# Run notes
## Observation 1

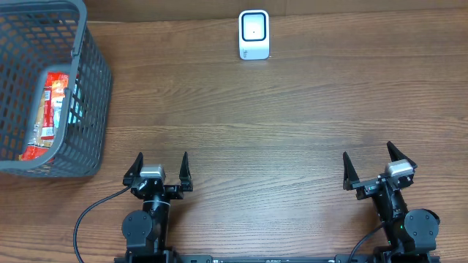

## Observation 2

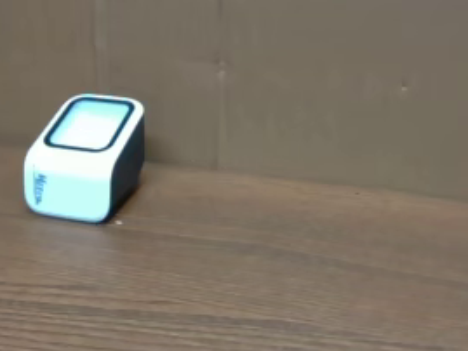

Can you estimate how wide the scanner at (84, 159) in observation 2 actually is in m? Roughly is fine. about 0.11 metres
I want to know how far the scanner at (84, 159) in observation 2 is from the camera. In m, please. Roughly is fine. about 0.52 metres
